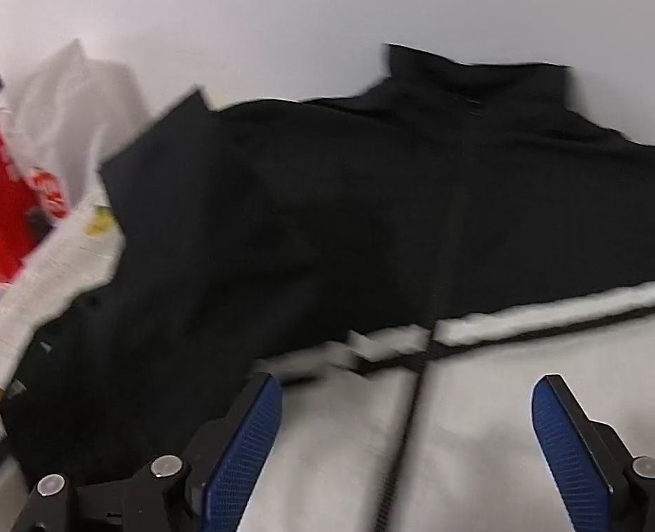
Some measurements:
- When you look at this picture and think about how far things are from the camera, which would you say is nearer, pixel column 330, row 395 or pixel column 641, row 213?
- Pixel column 330, row 395 is the nearer one.
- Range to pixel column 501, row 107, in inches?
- About 16.1 inches from the camera.
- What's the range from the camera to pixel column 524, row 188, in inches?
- Estimated at 13.9 inches.
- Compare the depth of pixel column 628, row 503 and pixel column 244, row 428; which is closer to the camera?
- Looks like pixel column 628, row 503.
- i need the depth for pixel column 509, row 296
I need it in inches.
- Estimated at 10.8 inches.
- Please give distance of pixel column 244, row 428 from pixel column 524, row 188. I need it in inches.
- About 13.6 inches apart.
